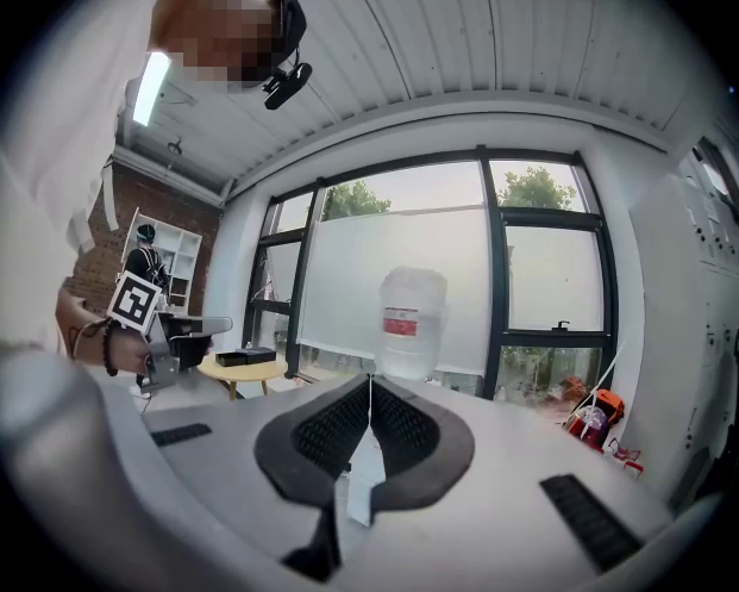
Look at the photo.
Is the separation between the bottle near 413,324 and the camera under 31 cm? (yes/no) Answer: No
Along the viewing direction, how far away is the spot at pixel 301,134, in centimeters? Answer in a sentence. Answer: The spot at pixel 301,134 is at a depth of 143.4 cm.
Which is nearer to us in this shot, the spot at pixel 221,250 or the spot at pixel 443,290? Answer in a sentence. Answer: Weighing the spot at pixel 221,250 against the spot at pixel 443,290 for camera distance, the nearer is the spot at pixel 443,290.
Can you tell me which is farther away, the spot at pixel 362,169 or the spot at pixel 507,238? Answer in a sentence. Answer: Seen from the camera, of the spot at pixel 362,169 and the spot at pixel 507,238 the further one is the spot at pixel 362,169.
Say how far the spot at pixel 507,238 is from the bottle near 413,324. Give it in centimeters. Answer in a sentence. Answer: Between the spot at pixel 507,238 and the bottle near 413,324, the distance is 96.3 cm.
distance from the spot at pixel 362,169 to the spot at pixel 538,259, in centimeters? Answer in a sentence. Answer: The real-world distance between the spot at pixel 362,169 and the spot at pixel 538,259 is approximately 172.5 cm.
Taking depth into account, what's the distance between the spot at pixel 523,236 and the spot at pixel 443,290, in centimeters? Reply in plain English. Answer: Straight-line distance, the spot at pixel 523,236 to the spot at pixel 443,290: 87.5 cm.
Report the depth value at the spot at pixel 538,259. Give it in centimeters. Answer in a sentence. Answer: In this image, the depth of the spot at pixel 538,259 is roughly 89.1 cm.
